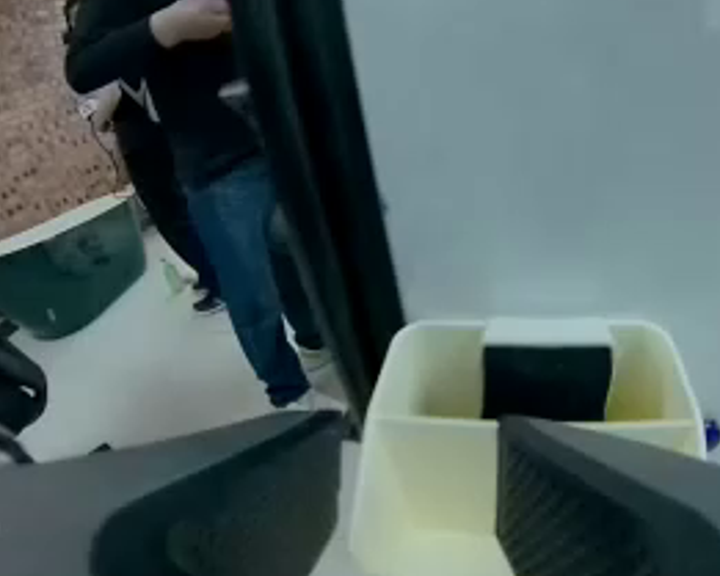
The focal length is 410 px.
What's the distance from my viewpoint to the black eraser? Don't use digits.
Seventeen centimetres.
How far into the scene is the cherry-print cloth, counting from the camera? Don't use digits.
Can't see any cherry-print cloth.
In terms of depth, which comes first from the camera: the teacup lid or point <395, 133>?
Not in the image.
